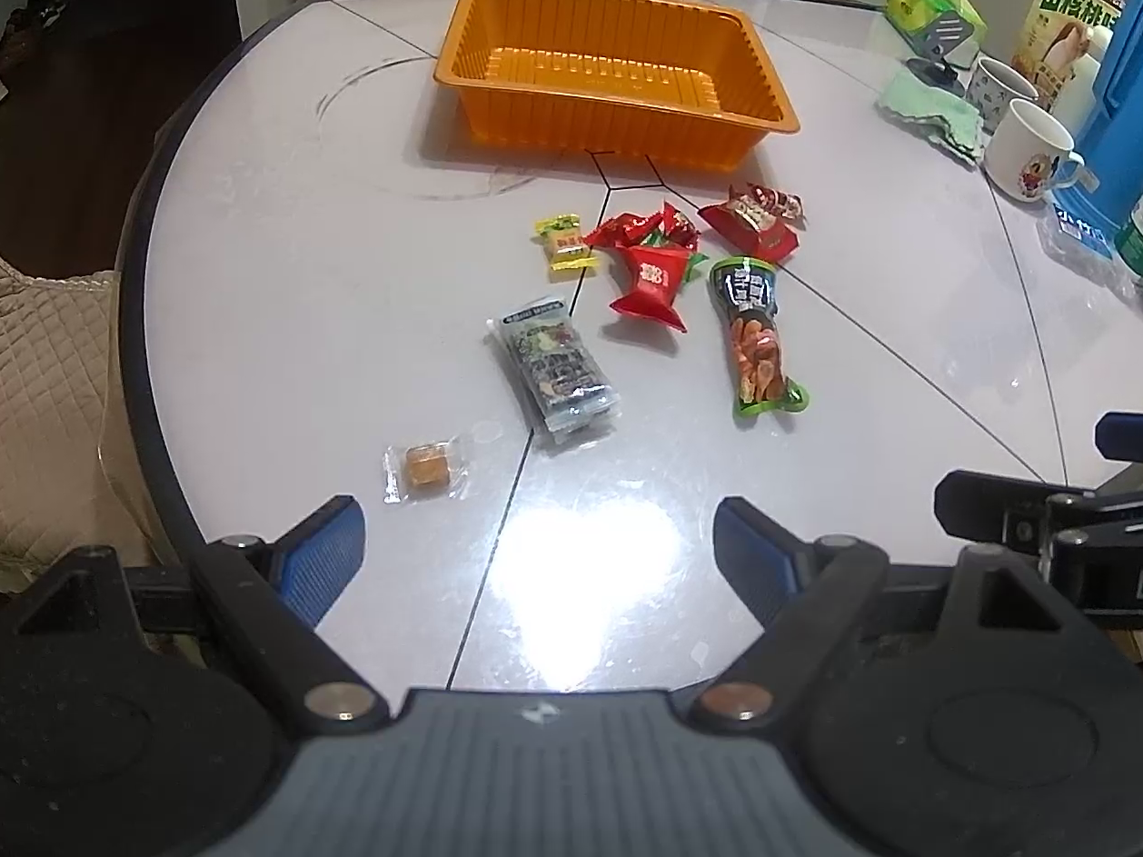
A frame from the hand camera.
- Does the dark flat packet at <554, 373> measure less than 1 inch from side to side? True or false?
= false
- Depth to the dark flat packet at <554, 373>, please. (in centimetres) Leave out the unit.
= 36.6
